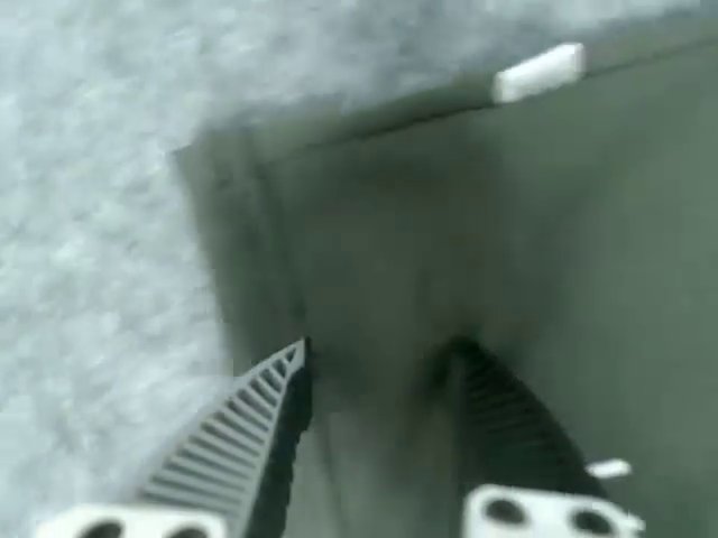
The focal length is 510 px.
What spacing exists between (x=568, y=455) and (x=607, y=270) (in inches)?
2.18

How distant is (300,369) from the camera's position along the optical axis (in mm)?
114

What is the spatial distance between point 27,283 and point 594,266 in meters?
0.141

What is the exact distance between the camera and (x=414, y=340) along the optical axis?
132mm

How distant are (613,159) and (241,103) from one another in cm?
8.9

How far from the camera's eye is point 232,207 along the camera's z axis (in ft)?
0.428

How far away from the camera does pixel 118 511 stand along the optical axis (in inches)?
2.89

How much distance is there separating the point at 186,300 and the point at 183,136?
0.042m

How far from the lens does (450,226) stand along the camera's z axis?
0.403 ft

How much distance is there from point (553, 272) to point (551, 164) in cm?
2.6

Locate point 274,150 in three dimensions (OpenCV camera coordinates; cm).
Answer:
(-1.8, -2.8, 12.6)

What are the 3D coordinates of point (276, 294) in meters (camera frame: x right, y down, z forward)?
(-0.019, 0.008, 0.138)

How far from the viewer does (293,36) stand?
11.3 centimetres

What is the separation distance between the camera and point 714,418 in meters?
0.134

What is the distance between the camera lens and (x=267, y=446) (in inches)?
3.56

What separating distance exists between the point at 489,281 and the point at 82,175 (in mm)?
101

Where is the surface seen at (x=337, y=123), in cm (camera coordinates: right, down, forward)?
(-0.2, -3.4, 12.1)

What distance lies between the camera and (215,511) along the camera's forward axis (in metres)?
0.077
